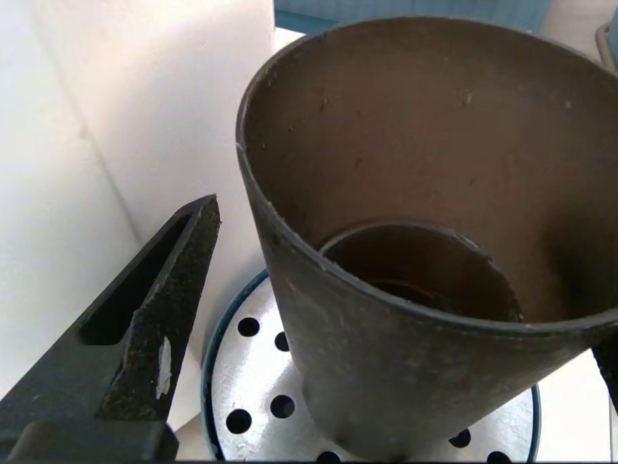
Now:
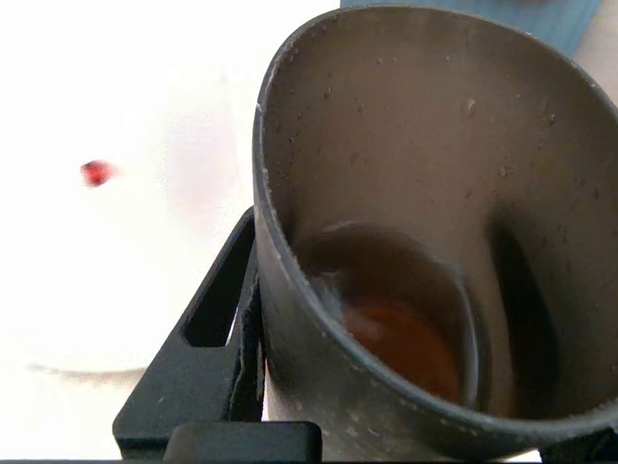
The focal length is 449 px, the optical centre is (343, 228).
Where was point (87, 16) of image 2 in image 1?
out of view
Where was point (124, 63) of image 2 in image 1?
out of view
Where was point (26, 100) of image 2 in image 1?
out of view
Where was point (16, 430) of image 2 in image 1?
out of view
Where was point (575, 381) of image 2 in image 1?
on the gripper
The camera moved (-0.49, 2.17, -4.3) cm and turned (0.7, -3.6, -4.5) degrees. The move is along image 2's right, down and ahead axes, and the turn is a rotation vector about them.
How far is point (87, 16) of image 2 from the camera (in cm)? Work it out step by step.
Match in image 1: out of view, so can't triangulate
Depth ≈ 9.5 cm
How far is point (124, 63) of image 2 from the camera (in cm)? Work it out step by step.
Match in image 1: out of view, so can't triangulate
Depth ≈ 10.5 cm
